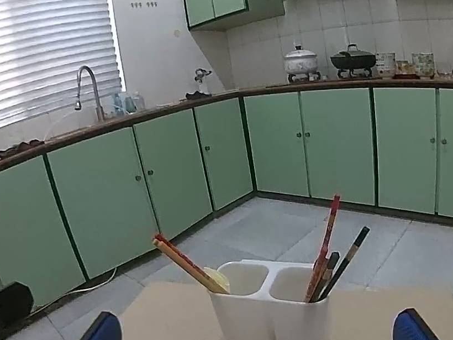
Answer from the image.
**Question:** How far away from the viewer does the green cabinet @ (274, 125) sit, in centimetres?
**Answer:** 219.5

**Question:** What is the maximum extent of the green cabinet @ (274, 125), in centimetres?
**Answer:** 68.9

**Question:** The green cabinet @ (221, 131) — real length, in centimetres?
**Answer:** 68.1

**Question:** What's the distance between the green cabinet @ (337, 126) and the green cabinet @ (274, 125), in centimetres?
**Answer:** 46.6

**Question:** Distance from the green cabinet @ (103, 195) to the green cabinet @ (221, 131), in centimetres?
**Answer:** 92.2

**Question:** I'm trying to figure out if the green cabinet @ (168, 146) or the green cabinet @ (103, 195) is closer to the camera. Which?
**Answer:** green cabinet @ (103, 195)

